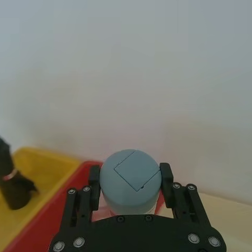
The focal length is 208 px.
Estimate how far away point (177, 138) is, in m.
0.303
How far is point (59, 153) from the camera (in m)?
0.483
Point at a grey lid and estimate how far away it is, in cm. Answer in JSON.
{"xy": [130, 179], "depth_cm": 15.5}
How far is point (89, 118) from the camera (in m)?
0.372
